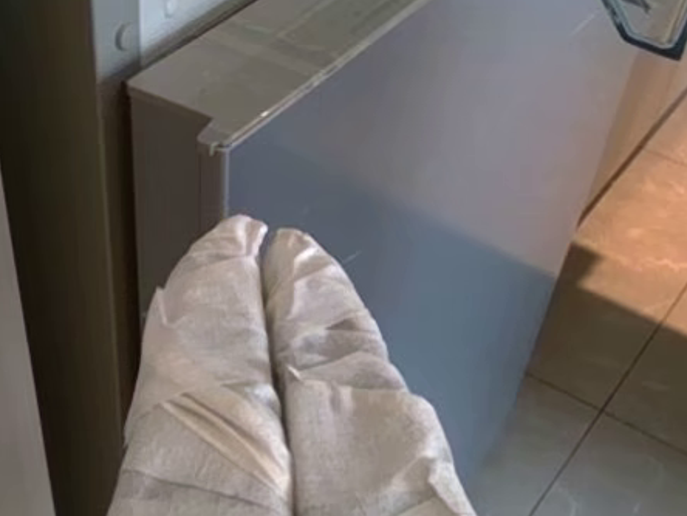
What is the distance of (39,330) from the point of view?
0.465m

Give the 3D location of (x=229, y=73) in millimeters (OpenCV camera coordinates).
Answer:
(-46, -72, 394)

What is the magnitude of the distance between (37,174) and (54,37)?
0.217ft

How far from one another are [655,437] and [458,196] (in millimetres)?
833

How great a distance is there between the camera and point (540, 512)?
1253 millimetres

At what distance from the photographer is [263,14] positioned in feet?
1.421

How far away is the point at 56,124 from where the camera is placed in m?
0.392

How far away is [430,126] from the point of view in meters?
0.543

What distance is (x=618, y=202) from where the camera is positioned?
171.0 cm

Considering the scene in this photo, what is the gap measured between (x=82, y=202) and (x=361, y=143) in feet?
0.435

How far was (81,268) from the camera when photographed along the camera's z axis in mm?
432

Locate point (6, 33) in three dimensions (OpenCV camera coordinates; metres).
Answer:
(-0.130, -0.087, 0.374)

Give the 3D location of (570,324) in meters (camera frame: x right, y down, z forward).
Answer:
(0.312, 0.095, 1.495)

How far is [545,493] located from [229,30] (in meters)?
0.980

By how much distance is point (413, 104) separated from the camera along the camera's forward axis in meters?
0.508

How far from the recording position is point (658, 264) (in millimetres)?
1617
